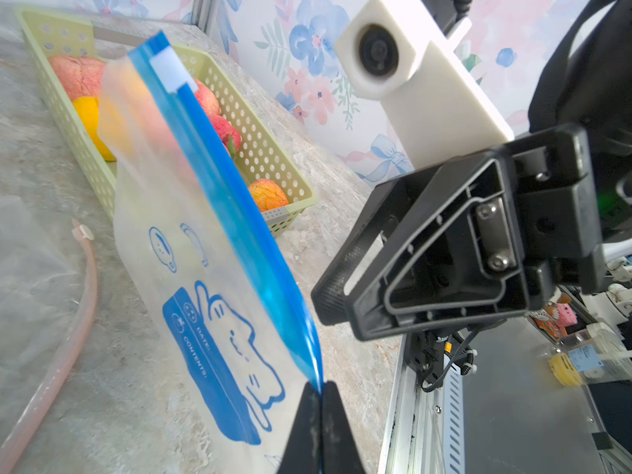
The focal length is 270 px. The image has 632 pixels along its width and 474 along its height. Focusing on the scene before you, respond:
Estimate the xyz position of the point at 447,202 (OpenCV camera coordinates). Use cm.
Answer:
(5.0, -1.2, 10.0)

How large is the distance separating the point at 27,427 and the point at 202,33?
74.2 centimetres

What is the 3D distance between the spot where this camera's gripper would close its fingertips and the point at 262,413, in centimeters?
3.3

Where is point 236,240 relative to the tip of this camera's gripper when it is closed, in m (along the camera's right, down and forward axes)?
(-0.029, -0.050, -0.003)

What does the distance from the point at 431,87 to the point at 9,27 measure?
53.9 cm

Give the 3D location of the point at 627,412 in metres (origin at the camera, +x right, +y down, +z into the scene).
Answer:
(0.774, 0.408, 0.634)

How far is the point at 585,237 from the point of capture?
0.327 ft

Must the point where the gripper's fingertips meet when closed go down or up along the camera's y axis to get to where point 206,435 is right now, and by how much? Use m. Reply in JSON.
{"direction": "down", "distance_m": 0.104}

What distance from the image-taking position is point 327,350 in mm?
329

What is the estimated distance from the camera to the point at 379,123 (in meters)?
0.62

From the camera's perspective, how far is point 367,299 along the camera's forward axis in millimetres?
96

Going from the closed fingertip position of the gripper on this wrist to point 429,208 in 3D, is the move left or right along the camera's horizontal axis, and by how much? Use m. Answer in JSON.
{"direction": "right", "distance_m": 0.043}

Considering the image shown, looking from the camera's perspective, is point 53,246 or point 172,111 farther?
point 53,246

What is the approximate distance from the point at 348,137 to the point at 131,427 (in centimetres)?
62.6

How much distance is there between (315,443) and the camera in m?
0.07

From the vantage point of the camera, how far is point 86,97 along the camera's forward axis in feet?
0.92

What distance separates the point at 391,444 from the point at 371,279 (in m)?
0.31

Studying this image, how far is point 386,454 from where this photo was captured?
296 millimetres

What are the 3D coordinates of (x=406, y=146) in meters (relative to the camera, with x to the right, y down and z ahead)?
(0.048, -0.045, 0.141)

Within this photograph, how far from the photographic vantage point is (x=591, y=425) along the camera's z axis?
1.823 ft

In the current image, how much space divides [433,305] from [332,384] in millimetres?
48

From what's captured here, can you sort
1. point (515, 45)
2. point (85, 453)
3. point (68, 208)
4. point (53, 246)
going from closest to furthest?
point (85, 453) → point (53, 246) → point (68, 208) → point (515, 45)

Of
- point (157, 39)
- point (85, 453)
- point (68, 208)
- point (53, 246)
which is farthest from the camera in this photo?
point (68, 208)

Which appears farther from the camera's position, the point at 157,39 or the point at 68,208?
the point at 68,208

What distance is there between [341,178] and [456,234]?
0.49 metres

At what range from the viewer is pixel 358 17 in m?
0.11
